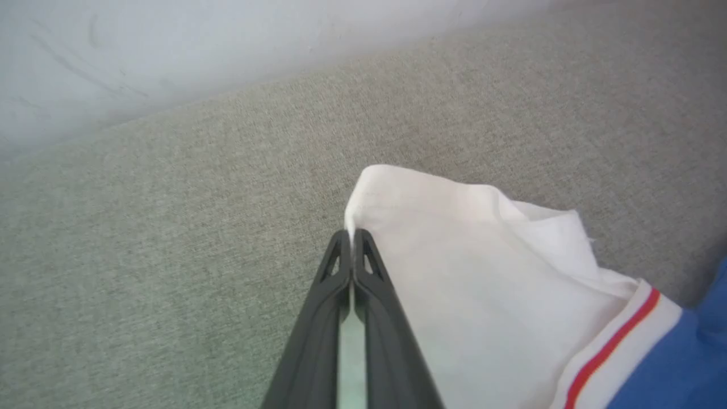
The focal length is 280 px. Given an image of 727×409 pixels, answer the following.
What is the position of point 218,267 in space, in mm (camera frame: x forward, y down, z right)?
(135, 34, -69)

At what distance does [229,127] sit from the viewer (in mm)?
174

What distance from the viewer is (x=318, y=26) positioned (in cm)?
27.0

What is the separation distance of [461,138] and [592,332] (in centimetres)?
11.1

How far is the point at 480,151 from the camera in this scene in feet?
0.525

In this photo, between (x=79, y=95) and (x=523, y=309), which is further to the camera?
(x=79, y=95)

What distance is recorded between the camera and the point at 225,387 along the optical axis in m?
0.113

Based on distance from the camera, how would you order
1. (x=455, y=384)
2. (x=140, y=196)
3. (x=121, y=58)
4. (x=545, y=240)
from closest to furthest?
1. (x=455, y=384)
2. (x=545, y=240)
3. (x=140, y=196)
4. (x=121, y=58)

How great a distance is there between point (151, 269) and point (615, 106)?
287 millimetres

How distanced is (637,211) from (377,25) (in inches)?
10.54

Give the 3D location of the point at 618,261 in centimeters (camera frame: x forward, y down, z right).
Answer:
(13.2, 3.2, 12.6)

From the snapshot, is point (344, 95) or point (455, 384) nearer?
point (455, 384)

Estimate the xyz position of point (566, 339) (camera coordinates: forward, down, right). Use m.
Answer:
(0.113, 0.060, 0.086)

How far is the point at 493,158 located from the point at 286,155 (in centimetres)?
11.8

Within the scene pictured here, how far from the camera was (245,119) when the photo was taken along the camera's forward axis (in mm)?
177

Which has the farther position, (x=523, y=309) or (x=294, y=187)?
(x=294, y=187)

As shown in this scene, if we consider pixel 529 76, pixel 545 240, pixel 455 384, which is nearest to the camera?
pixel 455 384

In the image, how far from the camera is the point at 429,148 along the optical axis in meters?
0.162

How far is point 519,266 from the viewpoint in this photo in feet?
0.419

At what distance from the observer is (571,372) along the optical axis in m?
0.108

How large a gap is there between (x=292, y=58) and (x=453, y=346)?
0.970 ft

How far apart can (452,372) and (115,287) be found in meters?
0.158

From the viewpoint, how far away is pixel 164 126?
0.178 metres
